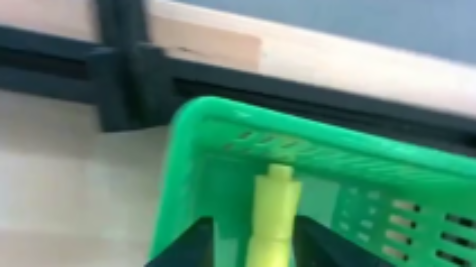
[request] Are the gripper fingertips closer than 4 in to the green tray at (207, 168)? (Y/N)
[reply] Y
